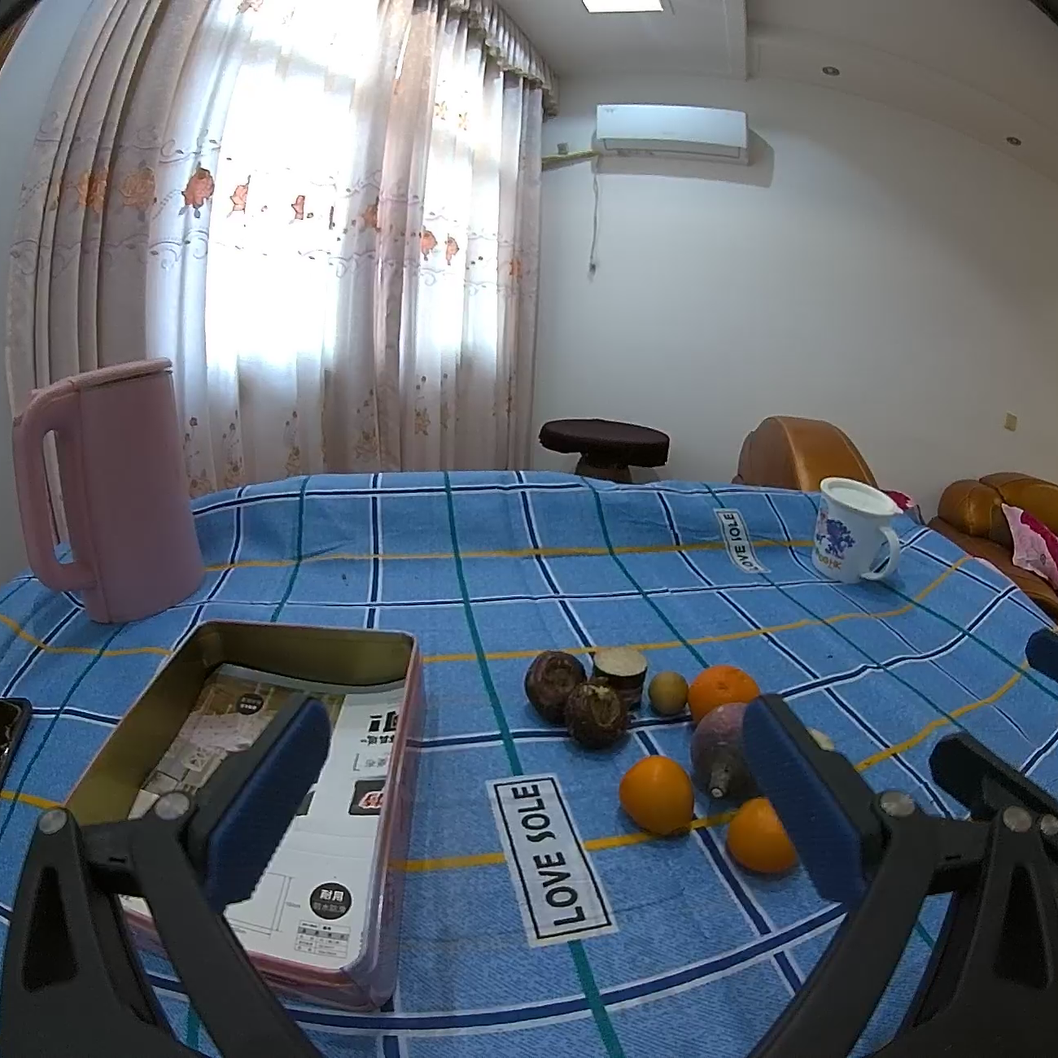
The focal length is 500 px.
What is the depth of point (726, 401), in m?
2.367
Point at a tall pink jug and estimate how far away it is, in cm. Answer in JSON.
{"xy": [124, 490], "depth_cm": 30.3}
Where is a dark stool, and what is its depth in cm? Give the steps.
Pixel: (609, 446)
Edge pixels: (539, 438), (666, 460)
Span in pixels = √((666 − 539)² + (460 − 438)²) = 129 px
True span ≈ 58.2 cm
Depth = focal length × true span / span in pixels = 500 × 58.2 / 129 = 225.6 cm
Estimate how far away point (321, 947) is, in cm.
13.8
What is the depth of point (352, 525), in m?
0.472
